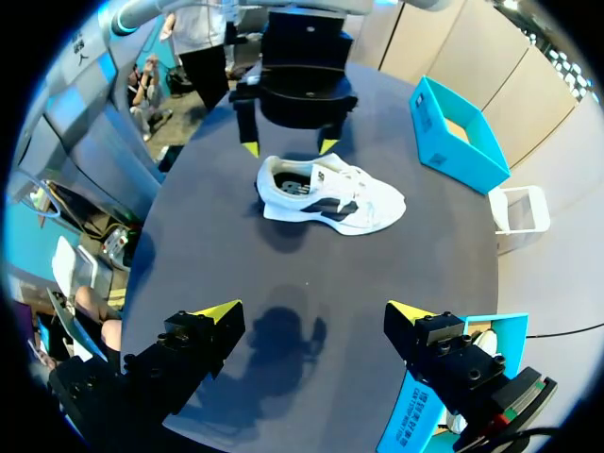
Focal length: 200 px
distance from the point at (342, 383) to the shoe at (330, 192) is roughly 35cm
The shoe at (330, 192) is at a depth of 31cm.
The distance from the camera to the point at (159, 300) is 30cm.
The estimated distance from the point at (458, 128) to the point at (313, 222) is 77cm.
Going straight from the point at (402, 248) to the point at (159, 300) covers 53cm.
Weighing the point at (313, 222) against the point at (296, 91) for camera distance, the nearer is the point at (296, 91).
